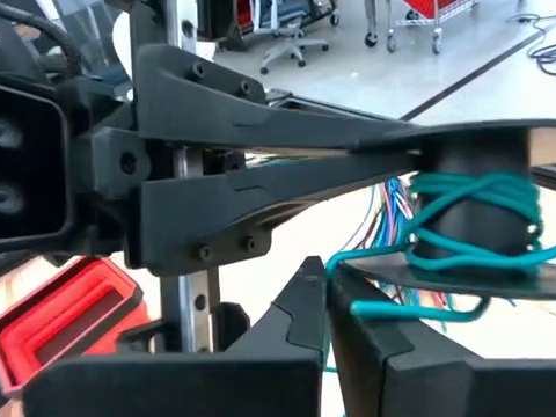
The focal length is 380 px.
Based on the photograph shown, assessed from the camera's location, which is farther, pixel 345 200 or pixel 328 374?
pixel 345 200

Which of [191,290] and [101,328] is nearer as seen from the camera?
[191,290]

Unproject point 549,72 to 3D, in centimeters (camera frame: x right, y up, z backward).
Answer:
(149.2, 74.8, -198.7)

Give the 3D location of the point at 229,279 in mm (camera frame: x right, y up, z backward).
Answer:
(-47, -70, -369)

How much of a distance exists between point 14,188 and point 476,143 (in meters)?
0.124

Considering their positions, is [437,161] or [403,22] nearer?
[437,161]

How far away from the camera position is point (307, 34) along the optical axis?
3.833m

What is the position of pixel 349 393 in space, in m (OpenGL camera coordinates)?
(0.015, -0.039, -0.079)

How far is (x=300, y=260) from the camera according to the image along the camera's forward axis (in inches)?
14.18

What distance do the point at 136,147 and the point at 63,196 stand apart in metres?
0.028

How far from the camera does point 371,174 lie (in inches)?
3.80

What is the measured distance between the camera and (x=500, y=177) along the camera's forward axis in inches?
3.35

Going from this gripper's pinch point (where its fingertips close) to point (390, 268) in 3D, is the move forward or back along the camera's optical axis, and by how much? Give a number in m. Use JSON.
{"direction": "back", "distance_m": 0.018}

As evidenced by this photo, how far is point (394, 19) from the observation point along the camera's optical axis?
10.062ft

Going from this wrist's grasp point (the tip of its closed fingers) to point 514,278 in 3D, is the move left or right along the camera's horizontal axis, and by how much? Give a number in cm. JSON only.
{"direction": "right", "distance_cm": 3.7}

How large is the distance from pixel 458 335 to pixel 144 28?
25.9 cm

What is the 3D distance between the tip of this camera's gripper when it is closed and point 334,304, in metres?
0.022

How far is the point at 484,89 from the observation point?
205.0cm

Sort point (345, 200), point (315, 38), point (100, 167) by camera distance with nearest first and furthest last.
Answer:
1. point (100, 167)
2. point (345, 200)
3. point (315, 38)

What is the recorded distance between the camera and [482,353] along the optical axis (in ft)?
0.786

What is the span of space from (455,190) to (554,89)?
2.302m

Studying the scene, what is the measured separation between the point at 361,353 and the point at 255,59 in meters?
3.982

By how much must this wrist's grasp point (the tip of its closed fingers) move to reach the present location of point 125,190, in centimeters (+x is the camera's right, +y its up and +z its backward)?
(-6.3, 2.5, -1.2)

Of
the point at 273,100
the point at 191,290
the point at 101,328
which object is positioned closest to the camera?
the point at 191,290

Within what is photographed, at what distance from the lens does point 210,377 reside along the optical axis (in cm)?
3.5

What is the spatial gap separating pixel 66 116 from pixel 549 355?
0.287 meters

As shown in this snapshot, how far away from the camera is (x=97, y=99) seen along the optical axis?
0.412 ft
